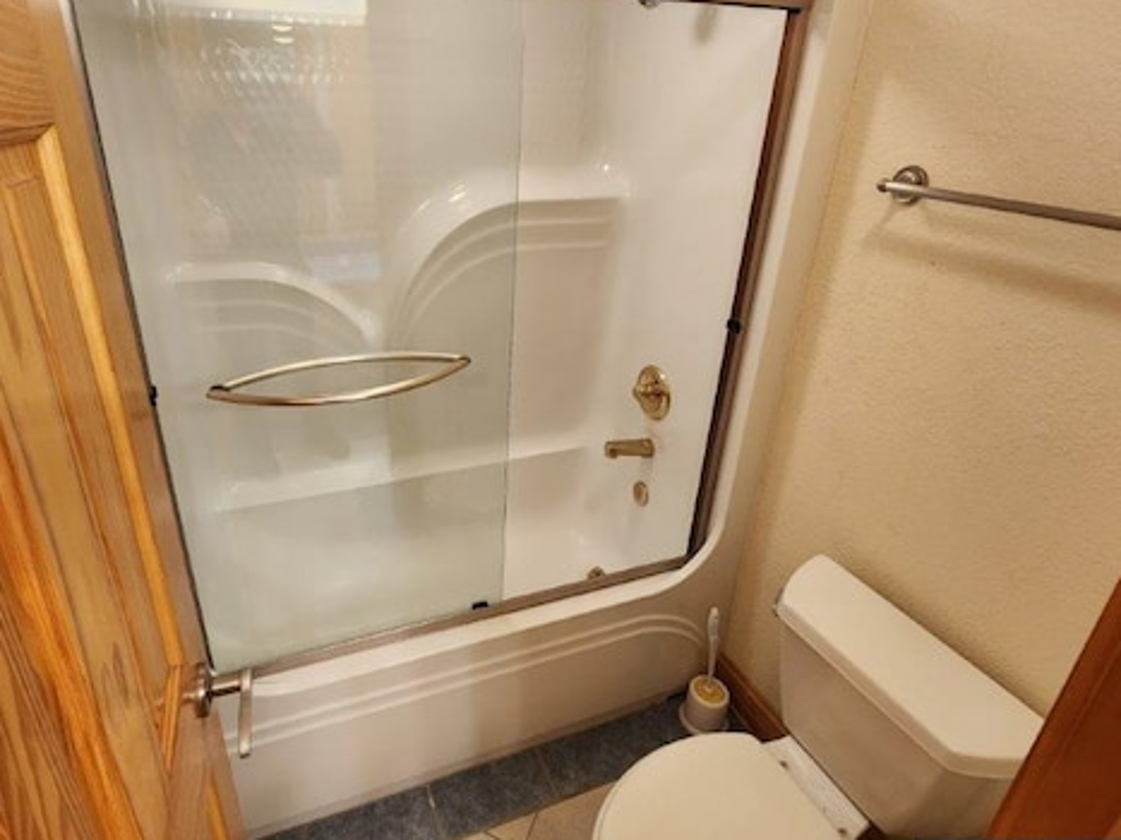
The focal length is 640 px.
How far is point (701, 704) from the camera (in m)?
1.571
